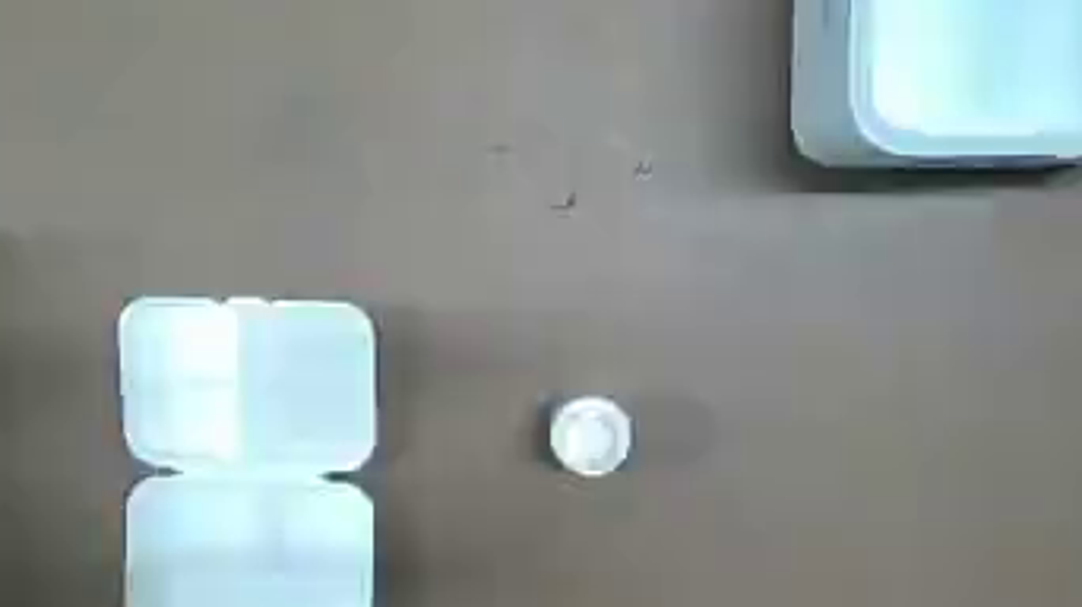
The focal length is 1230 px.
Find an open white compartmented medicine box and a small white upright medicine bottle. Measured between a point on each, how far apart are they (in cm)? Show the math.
Open white compartmented medicine box: at (251, 472), depth ≈ 54.1 cm
Small white upright medicine bottle: at (593, 437), depth ≈ 50.7 cm
Offset across the image ≈ 14.9 cm
Depth offset = 54.1 − 50.7 = 3.4 cm
Distance = √(offset across the image² + depth offset²) = √(14.9² + 3.4²) = 15.3 cm
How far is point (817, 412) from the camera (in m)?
0.54
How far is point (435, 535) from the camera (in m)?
0.56
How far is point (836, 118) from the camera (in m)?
0.43
